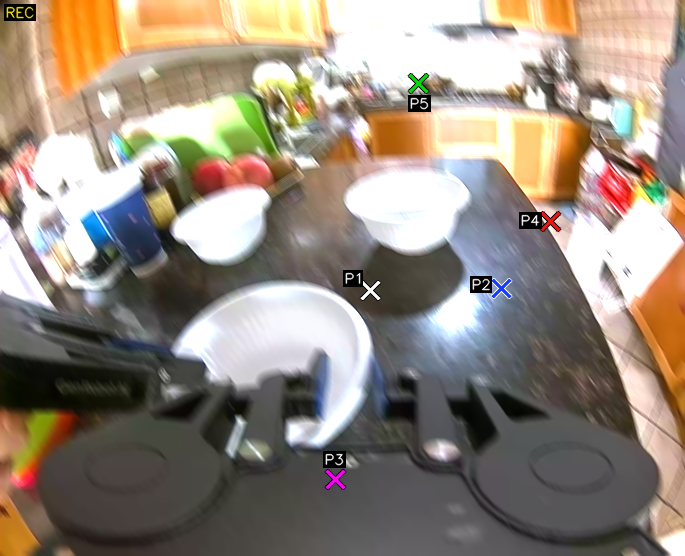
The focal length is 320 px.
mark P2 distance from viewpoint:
28.2 cm
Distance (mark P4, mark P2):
249.2 cm
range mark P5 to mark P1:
271.7 cm
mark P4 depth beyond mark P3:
217.2 cm
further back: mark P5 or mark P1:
mark P5
